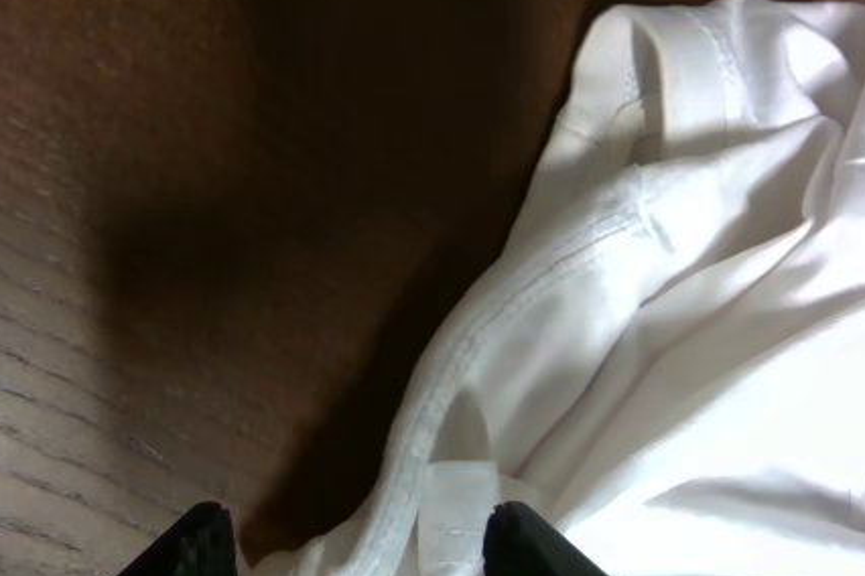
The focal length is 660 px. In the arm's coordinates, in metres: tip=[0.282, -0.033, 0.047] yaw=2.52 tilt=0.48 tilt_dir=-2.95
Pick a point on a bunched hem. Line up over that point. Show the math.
Bunched hem: pixel (388, 544)
Where the gripper would land: (270, 422)
Offset right in the picture ≈ 0.014 m
Offset up in the picture ≈ -0.014 m
Picture right, in the arm's axes = (cos(yaw), sin(yaw)) = (cos(2.52), sin(2.52)) = (-0.813, 0.582)
Picture up, in the arm's axes = (-sin(yaw), cos(yaw)) = (-0.582, -0.813)
Move = offset right × picture right + offset up × picture up = 0.014 × (-0.813, 0.582) + (-0.014) × (-0.582, -0.813) = (-0.003, 0.020) m
Target = tip + move = (0.282, -0.033) + (-0.003, 0.020) = (0.279, -0.013) m
Distance to move = √((-0.003)² + 0.020²) = 0.02022 m
Lined up to begin with (within 0.02 m)? 0.02022 ≥ 0.02, so no
